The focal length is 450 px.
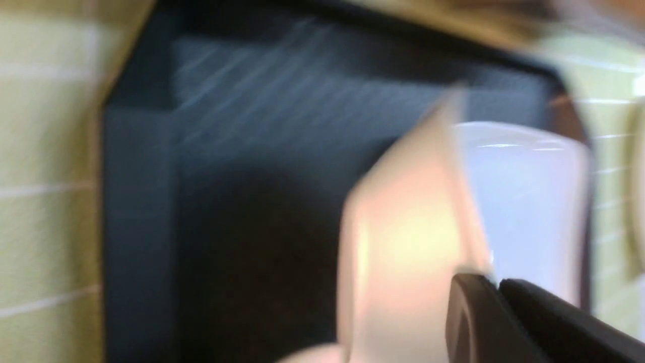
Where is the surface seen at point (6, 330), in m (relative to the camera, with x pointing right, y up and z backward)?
(-0.118, -0.053, -0.169)

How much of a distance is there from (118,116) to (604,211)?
526 mm

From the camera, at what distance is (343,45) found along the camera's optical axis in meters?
0.267

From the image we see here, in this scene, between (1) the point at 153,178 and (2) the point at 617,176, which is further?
(2) the point at 617,176

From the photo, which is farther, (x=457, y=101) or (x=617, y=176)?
(x=617, y=176)

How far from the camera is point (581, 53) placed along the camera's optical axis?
1.585ft

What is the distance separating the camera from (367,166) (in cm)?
28.2

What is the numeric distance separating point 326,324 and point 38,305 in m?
0.144

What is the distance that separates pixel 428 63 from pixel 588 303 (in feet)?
0.925

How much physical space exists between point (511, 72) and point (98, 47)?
323mm

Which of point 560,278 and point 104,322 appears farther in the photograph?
point 560,278

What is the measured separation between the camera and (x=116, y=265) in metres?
0.181

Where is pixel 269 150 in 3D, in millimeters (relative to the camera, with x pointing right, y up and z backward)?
(-29, 19, -238)

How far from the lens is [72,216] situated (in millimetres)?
182

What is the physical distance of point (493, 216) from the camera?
36.0 centimetres

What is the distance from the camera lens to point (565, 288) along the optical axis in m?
0.415

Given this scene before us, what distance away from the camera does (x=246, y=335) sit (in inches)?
9.05
